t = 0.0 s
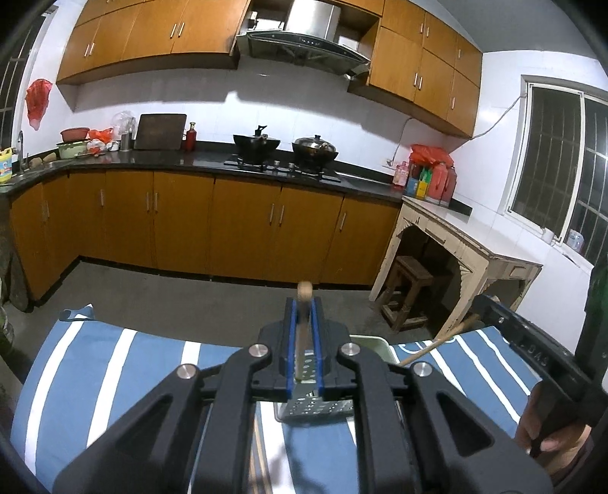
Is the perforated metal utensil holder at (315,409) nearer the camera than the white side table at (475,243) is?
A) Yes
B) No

A

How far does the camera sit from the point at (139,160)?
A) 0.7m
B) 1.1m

B

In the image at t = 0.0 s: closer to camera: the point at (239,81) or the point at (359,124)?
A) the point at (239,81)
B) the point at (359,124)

A

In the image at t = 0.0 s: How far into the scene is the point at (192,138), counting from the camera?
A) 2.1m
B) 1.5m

B

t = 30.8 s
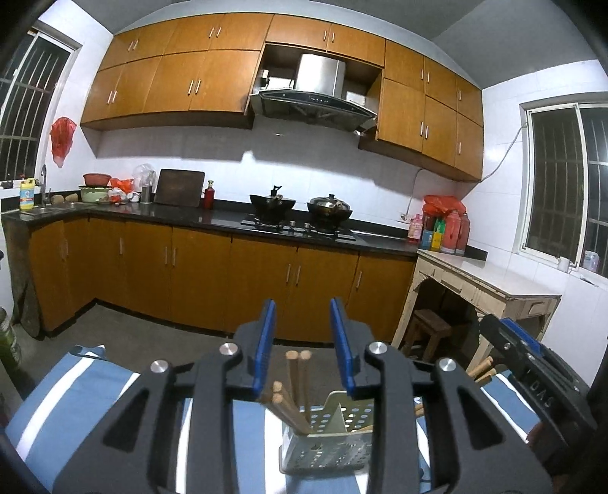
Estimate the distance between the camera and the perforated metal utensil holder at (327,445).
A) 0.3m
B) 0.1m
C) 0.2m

C

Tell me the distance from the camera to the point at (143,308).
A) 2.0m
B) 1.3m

B

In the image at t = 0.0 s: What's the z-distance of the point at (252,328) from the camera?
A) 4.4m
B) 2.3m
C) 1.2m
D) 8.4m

C

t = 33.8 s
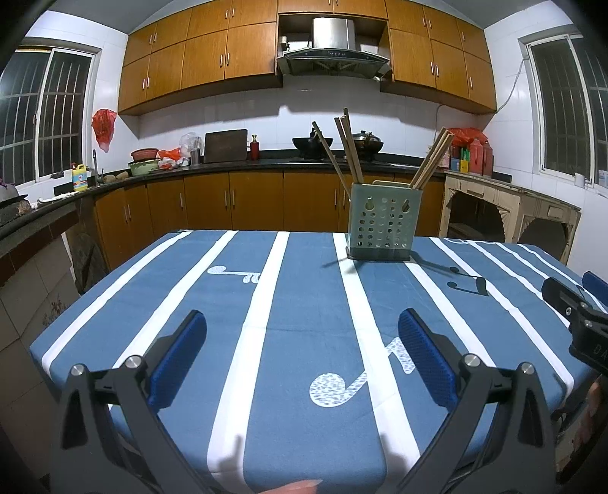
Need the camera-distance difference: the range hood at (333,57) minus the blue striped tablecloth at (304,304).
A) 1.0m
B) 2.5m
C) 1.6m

A

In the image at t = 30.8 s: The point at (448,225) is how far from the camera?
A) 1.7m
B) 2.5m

A

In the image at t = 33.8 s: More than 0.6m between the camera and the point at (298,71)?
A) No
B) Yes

B

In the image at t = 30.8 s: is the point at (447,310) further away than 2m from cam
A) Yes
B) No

B

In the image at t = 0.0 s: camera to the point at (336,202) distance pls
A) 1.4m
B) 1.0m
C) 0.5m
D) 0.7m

A

